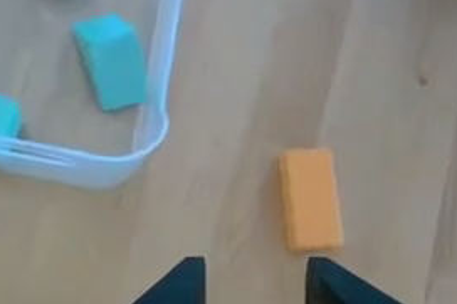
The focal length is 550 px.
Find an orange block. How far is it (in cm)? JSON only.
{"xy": [309, 199], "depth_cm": 33.0}
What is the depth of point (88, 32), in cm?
31.3
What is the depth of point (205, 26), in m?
0.360
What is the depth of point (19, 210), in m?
0.302
